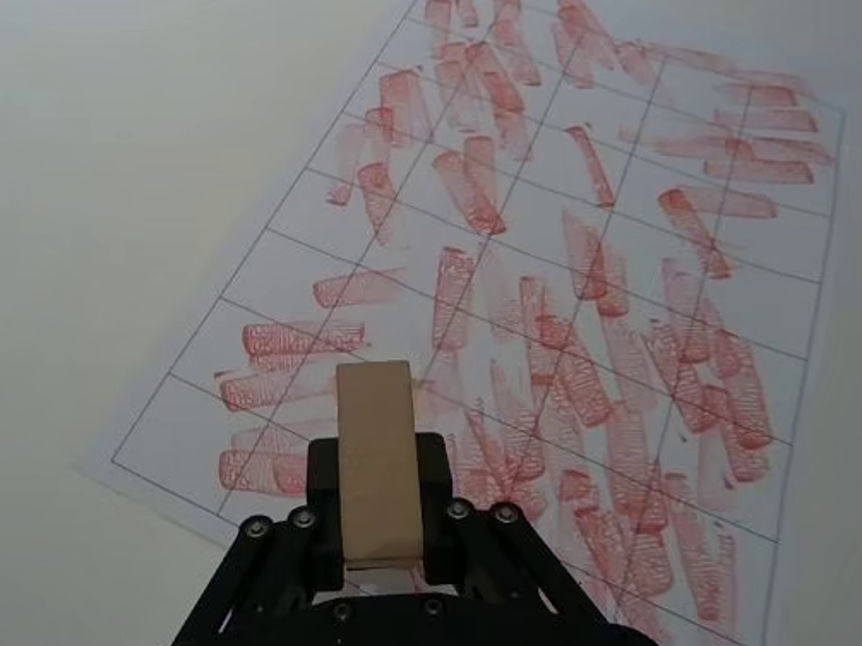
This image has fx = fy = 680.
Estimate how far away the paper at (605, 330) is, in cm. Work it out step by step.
Real span ≈ 19.2 cm
Edges: (266, 220), (802, 394)
Span in the image = √((802 − 266)² + (394 − 220)²) = 564 px
Distance from the camera = focal length × real span ÷ span in the image = 680 × 19.2 ÷ 564 = 23.1 cm
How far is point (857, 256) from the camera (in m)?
0.247
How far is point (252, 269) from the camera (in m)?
0.239
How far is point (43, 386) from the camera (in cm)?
21.6
